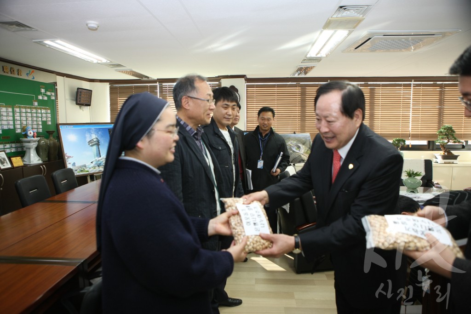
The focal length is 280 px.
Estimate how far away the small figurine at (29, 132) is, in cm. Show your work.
Endpoints: (21, 132), (36, 132)
Physical size ≈ 24.7 cm
Apparent size = 36 − 21 = 15 px
Depth = focal length × physical size ÷ apparent size = 280 × 24.7 ÷ 15 = 461.1 cm
